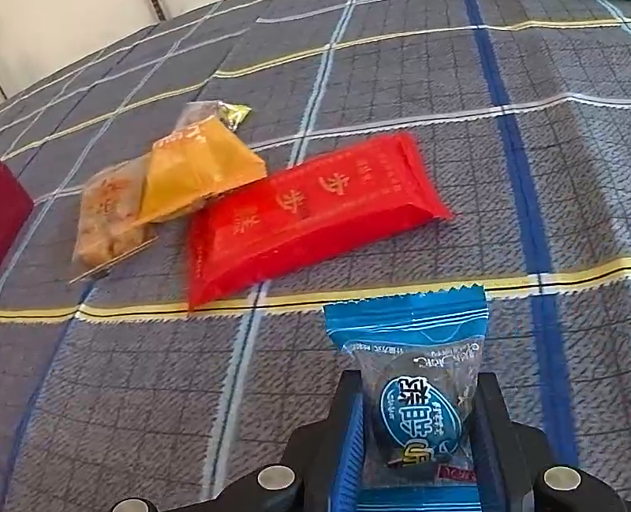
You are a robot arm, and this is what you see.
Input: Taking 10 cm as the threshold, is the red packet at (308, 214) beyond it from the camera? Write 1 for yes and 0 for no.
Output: 1
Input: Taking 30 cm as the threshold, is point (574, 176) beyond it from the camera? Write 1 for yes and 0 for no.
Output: 0
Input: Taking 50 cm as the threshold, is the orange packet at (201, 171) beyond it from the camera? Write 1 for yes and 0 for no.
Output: 0
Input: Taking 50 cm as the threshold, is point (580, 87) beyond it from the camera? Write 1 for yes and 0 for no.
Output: 0
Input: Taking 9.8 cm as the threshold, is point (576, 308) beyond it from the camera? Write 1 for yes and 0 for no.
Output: 1
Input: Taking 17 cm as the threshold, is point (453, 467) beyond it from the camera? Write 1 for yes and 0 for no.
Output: 0
